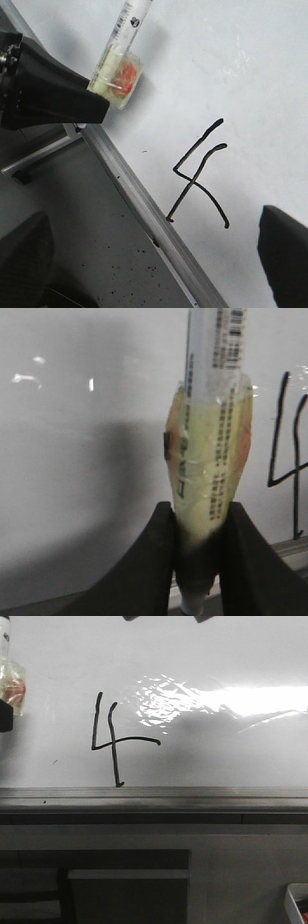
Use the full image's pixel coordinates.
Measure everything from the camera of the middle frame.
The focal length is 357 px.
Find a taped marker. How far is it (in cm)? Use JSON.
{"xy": [210, 435], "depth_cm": 8.8}
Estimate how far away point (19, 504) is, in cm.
12.4
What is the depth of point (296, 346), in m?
0.168
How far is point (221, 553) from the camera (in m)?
0.101
